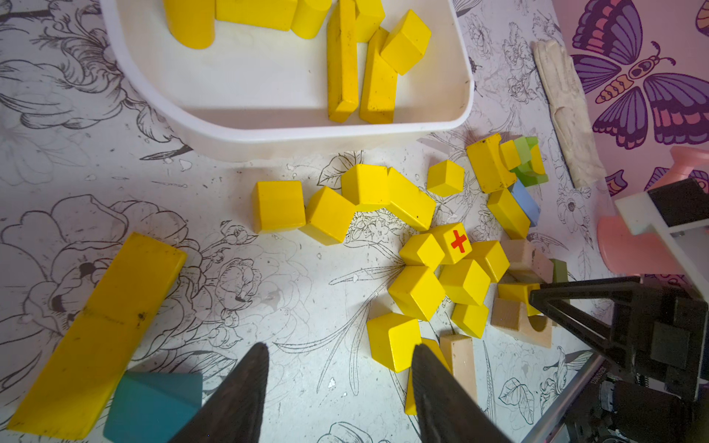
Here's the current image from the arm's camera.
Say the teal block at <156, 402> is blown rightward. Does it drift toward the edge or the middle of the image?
The middle.
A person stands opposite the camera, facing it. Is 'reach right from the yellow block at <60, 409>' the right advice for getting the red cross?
No.
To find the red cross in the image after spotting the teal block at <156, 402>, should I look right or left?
Right.
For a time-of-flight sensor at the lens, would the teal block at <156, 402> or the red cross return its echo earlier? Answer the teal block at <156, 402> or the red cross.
The teal block.
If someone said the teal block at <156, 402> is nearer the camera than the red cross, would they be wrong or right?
Right.
